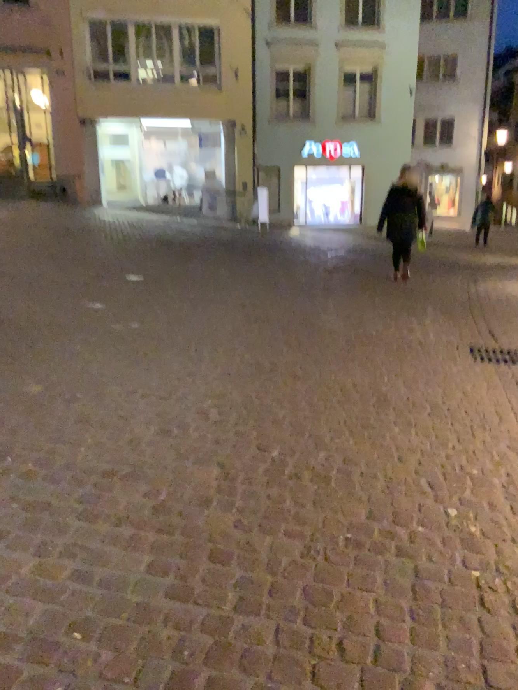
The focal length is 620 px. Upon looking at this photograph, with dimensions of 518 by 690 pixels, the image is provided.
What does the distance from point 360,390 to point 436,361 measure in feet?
3.04

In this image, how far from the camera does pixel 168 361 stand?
4149mm

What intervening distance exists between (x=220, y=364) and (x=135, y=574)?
2.23m

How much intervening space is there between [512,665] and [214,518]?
1.09 meters

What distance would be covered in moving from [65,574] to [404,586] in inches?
42.5

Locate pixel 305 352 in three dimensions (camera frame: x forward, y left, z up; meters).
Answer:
(4.53, -0.34, -0.06)

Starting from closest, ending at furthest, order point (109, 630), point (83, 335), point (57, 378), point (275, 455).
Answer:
point (109, 630) → point (275, 455) → point (57, 378) → point (83, 335)

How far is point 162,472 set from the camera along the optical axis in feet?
8.79

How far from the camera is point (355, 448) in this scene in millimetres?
3019

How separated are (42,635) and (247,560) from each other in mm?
675

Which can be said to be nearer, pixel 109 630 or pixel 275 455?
pixel 109 630

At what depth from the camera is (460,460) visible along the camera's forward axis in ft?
9.72

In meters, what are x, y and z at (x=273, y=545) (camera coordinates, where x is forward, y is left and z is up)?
(2.21, -0.05, -0.71)

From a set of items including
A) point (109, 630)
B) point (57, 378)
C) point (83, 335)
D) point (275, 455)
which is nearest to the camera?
point (109, 630)

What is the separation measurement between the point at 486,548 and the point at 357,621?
66 cm

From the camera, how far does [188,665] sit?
166 cm

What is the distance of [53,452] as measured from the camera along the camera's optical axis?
9.21 feet

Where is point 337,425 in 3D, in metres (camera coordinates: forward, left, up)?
(3.28, -0.41, -0.42)

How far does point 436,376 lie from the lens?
4146 mm

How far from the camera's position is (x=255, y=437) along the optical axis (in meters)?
3.08

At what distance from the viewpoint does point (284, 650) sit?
5.69ft
